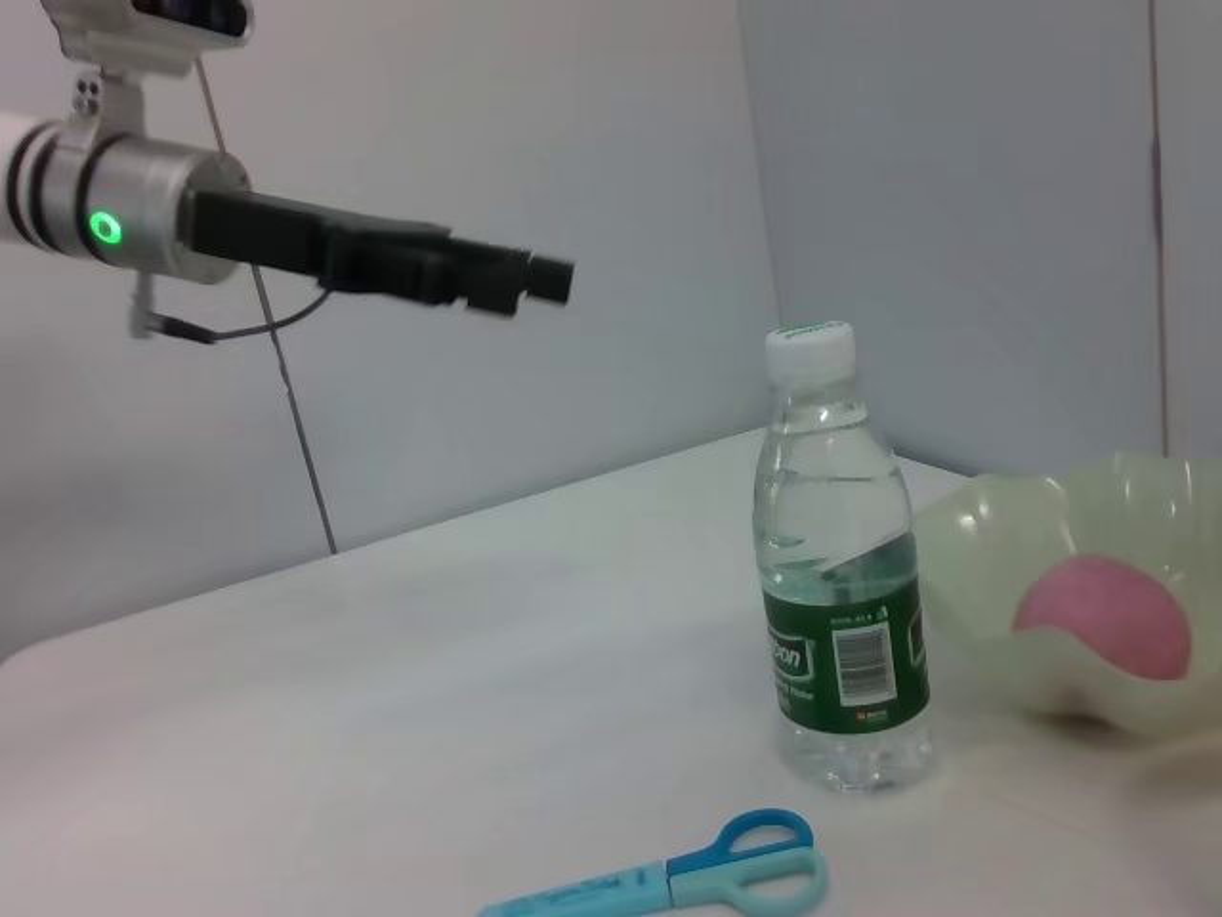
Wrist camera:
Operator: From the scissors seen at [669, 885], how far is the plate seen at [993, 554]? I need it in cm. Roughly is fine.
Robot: roughly 25 cm
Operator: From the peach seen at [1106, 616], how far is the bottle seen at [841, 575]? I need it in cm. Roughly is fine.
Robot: roughly 11 cm
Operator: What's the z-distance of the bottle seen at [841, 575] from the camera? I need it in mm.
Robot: roughly 423 mm
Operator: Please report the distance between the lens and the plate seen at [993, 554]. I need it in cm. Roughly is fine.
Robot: roughly 57 cm
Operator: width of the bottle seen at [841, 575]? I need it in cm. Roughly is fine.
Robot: roughly 6 cm
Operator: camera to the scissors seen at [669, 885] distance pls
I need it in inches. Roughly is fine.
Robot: roughly 16 in
